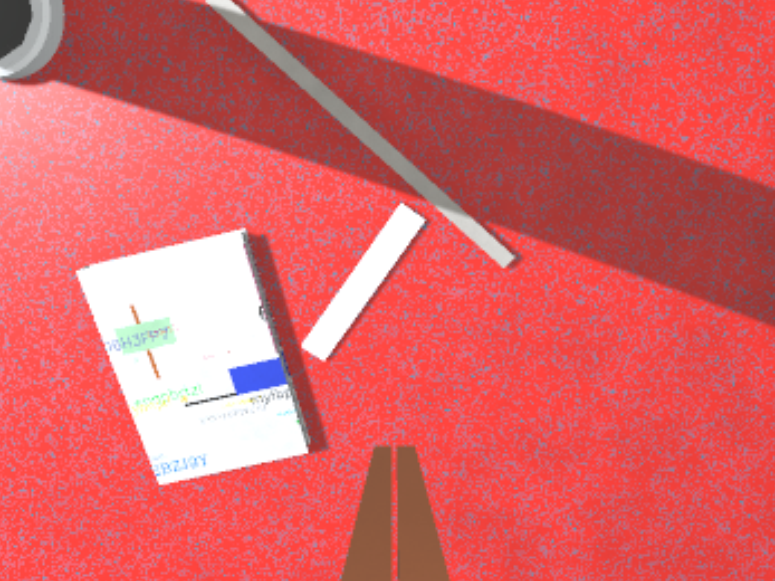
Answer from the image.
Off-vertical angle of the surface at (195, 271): 90 degrees
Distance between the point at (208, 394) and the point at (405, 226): 19.3 cm
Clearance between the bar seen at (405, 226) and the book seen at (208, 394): 1.5 cm
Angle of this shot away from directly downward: 16 degrees
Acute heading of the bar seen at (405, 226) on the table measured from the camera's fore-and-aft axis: 36 degrees
